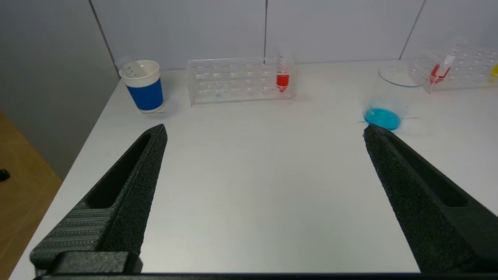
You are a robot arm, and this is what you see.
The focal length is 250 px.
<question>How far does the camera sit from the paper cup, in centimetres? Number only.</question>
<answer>48.5</answer>
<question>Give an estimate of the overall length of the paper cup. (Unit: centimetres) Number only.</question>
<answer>11.1</answer>
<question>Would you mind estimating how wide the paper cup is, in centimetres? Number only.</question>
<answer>6.9</answer>
